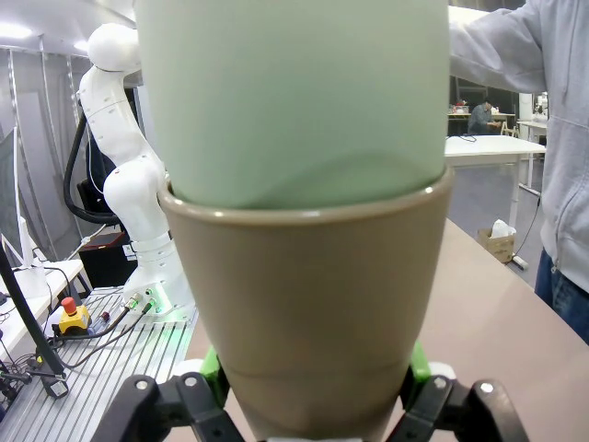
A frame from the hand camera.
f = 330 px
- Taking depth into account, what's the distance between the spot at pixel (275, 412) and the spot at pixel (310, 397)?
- 1.7 cm
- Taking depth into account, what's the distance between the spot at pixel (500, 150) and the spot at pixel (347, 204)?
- 203.7 cm
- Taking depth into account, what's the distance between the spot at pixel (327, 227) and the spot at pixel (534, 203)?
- 420.4 cm
